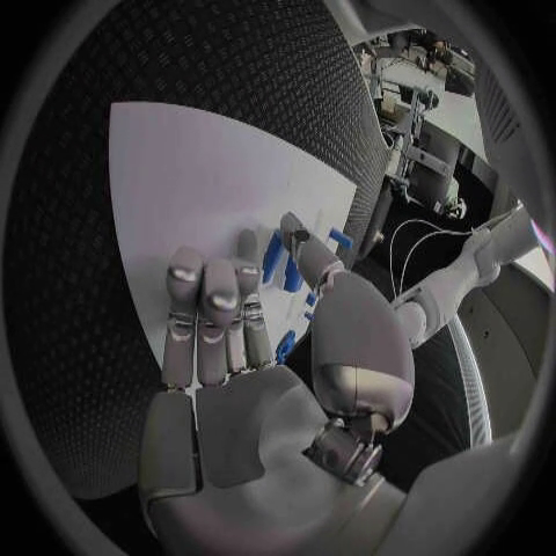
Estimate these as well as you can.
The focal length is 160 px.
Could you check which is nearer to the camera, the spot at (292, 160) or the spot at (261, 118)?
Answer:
The spot at (261, 118)
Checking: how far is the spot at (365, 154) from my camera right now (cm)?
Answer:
27.1 cm
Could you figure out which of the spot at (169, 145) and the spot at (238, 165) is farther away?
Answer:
The spot at (238, 165)
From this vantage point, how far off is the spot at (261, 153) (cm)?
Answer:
10.6 cm
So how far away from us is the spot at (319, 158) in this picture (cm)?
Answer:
16.5 cm
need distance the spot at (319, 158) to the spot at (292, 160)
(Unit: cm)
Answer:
5.7 cm
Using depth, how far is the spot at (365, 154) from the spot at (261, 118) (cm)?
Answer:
30.4 cm
